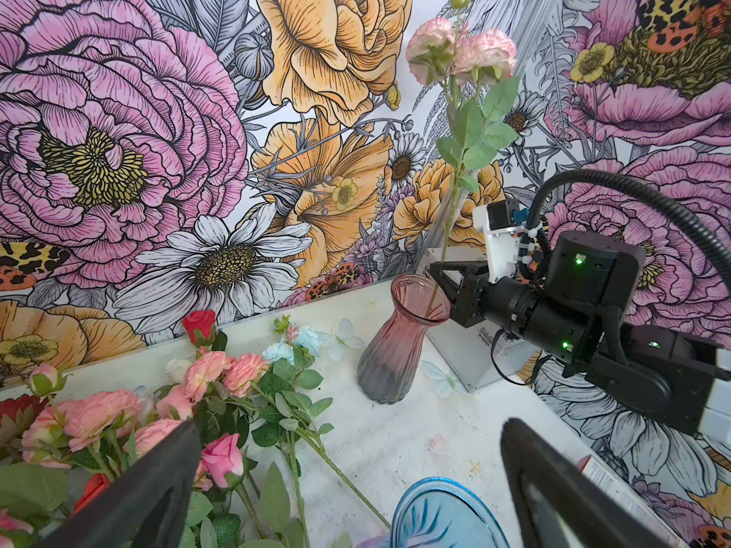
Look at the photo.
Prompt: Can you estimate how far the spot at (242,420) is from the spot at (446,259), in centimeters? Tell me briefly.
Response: Around 49.7 centimeters, point to point.

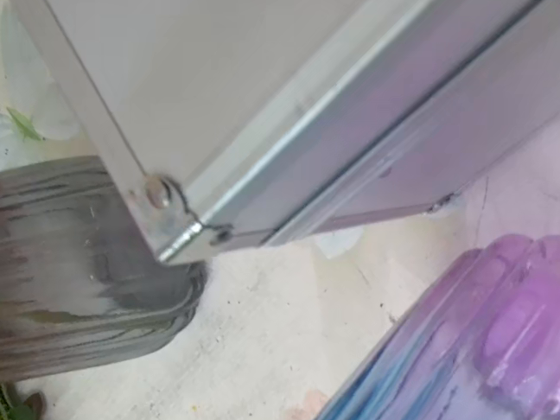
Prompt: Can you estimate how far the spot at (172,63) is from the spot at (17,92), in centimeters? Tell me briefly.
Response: Around 34.8 centimeters, point to point.

